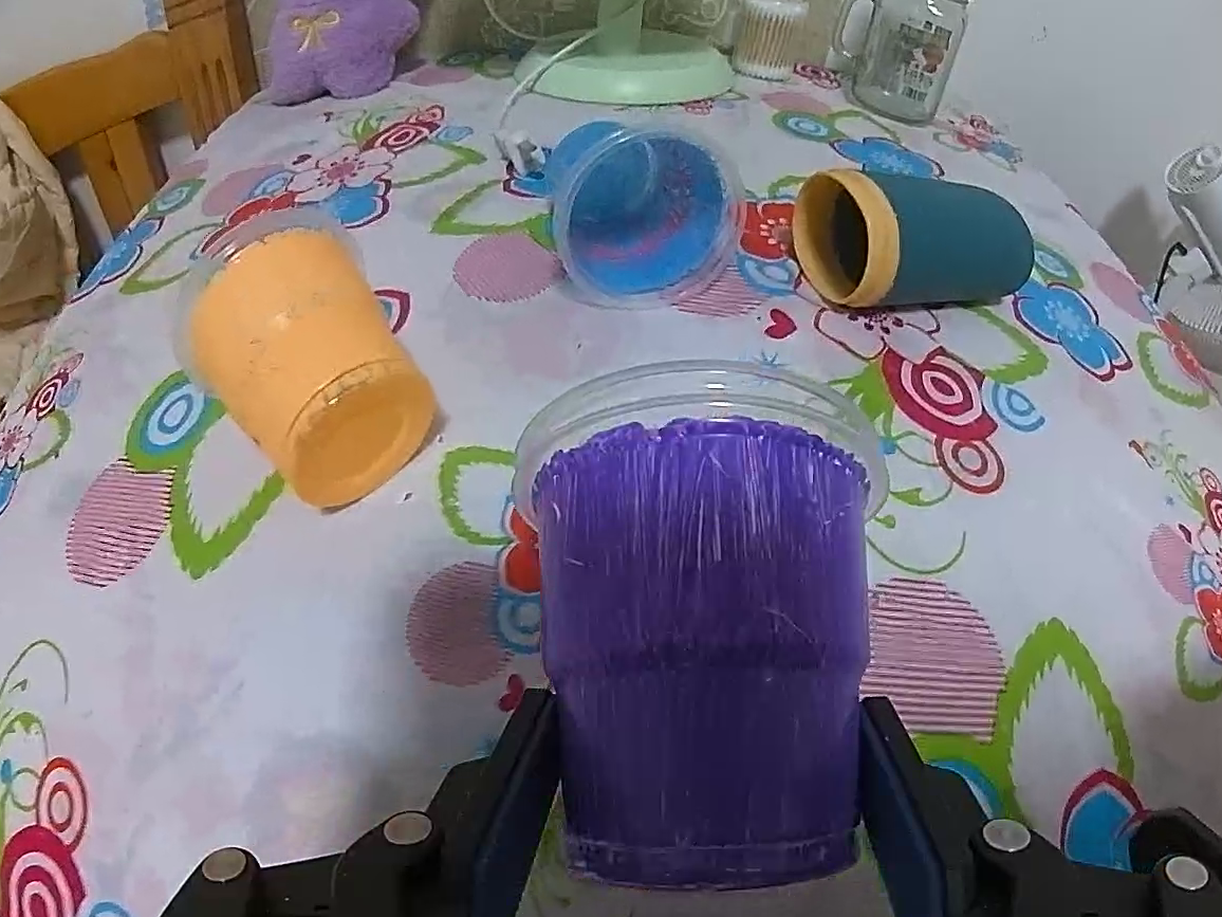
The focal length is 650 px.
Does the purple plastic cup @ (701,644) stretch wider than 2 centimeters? Yes.
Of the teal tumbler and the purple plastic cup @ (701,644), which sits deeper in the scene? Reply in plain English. The teal tumbler is the farther one.
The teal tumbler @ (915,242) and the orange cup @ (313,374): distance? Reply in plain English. Roughly 22.8 centimeters in a straight line.
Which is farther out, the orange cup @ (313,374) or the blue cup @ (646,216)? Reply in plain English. The blue cup is farther.
